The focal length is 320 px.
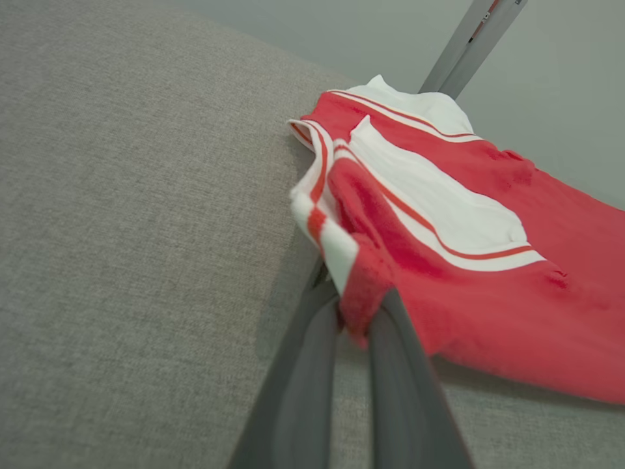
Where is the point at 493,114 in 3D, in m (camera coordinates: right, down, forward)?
(0.370, -0.245, 0.603)

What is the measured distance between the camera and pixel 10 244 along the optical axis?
124 mm

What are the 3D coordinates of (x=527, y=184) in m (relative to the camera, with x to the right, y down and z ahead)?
(0.202, -0.047, 0.276)

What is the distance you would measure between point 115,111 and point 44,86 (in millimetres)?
40

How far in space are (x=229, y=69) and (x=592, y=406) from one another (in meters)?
0.317

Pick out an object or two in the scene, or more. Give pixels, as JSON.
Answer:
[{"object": "garment", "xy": [366, 293]}]

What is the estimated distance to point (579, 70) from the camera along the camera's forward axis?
1.672ft

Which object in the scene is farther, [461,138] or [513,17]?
[513,17]

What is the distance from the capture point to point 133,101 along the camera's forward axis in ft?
0.606

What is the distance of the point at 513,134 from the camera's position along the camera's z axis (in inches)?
24.66

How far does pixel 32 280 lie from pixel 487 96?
0.702 meters

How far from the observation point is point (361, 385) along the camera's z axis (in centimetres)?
13.0

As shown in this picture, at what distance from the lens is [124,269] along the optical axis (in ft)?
0.427

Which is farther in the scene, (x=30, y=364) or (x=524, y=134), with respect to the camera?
(x=524, y=134)

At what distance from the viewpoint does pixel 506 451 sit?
0.431ft

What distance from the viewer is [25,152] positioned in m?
0.147

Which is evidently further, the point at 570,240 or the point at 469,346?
the point at 570,240

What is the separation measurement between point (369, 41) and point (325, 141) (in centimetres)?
46.9
